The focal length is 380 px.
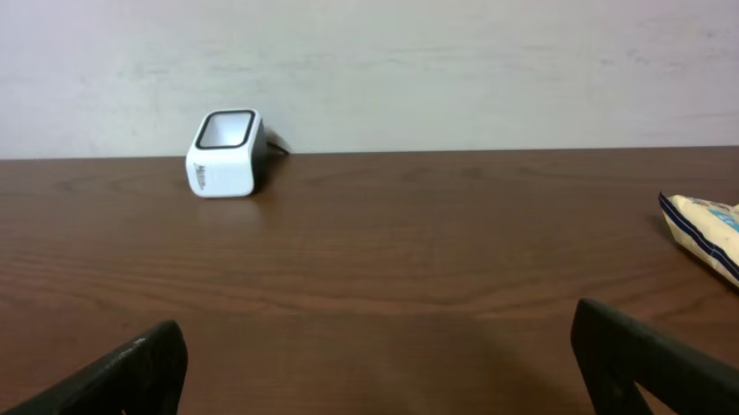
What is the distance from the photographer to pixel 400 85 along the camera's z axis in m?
0.539

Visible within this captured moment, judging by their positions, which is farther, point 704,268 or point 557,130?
point 557,130

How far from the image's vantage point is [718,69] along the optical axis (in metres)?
0.498

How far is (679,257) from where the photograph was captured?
1.198 feet

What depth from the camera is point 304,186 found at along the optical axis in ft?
1.704

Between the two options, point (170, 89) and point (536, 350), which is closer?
point (536, 350)

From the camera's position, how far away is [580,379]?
0.086 m

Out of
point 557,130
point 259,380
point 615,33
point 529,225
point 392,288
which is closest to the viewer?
point 259,380

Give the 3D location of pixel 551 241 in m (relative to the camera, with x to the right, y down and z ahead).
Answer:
(0.190, 0.035, 0.397)

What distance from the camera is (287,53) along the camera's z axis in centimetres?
53.1

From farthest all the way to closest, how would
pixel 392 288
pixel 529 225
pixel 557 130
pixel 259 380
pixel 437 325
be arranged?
pixel 557 130
pixel 529 225
pixel 392 288
pixel 437 325
pixel 259 380

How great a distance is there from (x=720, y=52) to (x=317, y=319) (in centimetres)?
60.2

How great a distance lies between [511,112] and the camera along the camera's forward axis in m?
0.545

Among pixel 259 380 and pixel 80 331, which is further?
pixel 80 331

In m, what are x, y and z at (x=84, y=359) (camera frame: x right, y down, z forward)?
(-0.224, 0.120, 0.294)

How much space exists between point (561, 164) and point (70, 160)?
2.615 feet

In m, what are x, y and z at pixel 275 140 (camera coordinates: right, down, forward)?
(-0.150, -0.106, 0.602)

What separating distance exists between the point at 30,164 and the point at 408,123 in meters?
0.640

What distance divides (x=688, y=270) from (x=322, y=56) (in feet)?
1.594

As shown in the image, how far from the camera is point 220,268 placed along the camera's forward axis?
38.1cm

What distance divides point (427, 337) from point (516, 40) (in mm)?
404

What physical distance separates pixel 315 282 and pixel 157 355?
28.4 cm

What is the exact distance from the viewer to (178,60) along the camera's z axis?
552 mm
